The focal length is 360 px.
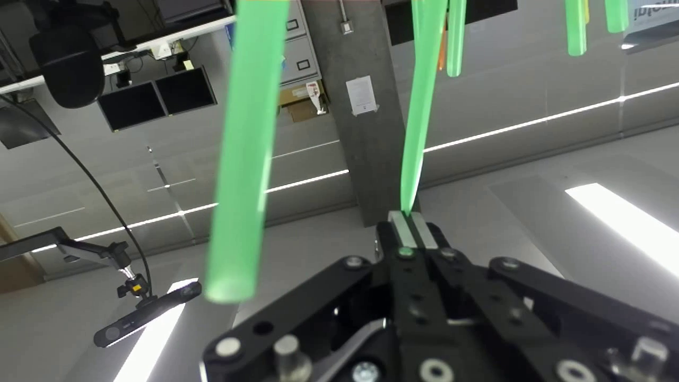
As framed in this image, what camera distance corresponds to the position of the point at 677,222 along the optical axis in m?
2.053

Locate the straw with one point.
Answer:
(424,95)

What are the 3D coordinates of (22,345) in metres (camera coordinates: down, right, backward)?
(1.261, -2.534, -2.954)

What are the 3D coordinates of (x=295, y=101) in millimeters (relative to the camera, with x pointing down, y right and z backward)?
(-767, -328, -3113)

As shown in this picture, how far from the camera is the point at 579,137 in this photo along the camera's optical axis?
3653mm

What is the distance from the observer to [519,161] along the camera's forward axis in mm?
3758

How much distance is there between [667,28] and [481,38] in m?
1.679

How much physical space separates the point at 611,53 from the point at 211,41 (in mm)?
3643

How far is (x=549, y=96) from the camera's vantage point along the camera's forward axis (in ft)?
11.446

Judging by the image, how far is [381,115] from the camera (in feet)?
10.184

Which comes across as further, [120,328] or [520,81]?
[520,81]

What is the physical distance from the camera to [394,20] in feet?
9.903

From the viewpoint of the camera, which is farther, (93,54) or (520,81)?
(520,81)

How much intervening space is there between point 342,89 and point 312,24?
0.544 meters

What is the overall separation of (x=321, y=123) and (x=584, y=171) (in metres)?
2.318

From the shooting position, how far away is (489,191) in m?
3.110

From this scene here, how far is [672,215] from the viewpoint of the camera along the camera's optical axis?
2.123 metres
